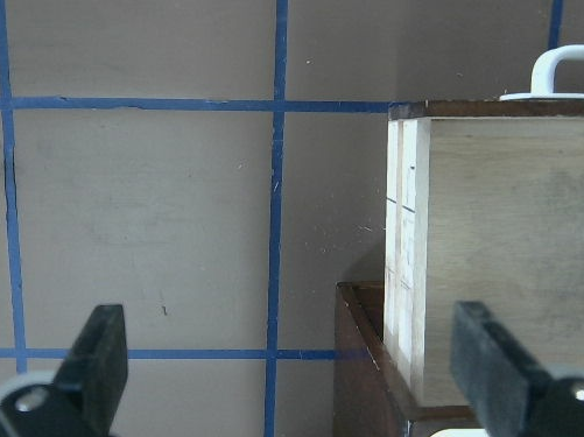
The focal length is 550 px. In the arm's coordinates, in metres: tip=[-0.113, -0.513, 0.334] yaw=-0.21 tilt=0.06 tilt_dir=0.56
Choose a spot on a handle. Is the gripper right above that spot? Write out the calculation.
Handle: at (544, 69)
Spot straight below the gripper: (256, 157)
Gap right in the image ≈ 0.177 m
Gap up in the image ≈ 0.072 m
Image right, in the arm's axes = (cos(yaw), sin(yaw)) = (cos(-0.21), sin(-0.21)) = (0.978, -0.208)
Image up, in the arm's axes = (-sin(yaw), cos(yaw)) = (0.208, 0.978)
Move = gap right · image right + gap up · image up = 0.177 · (0.978, -0.208) + 0.072 · (0.208, 0.978) = (0.188, 0.034) m
New position = tip + move = (-0.113, -0.513) + (0.188, 0.034) = (0.075, -0.479) m
Distance to move = √(0.188² + 0.034²) = 0.191 m
Lined up (within 0.02 m)? 0.191 ≥ 0.02, so no
